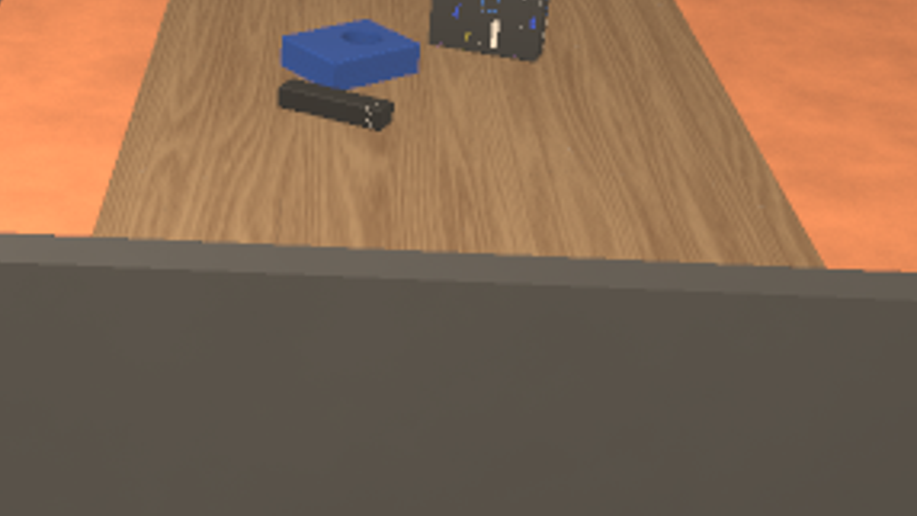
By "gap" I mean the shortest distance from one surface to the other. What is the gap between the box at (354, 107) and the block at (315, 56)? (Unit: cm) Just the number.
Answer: 2.2
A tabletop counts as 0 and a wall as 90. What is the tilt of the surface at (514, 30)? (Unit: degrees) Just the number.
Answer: 90
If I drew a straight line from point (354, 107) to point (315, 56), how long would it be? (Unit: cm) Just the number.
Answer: 7.0
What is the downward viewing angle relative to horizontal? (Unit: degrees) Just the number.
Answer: 27
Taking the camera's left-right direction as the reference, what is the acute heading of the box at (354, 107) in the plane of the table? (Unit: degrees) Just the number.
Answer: 22
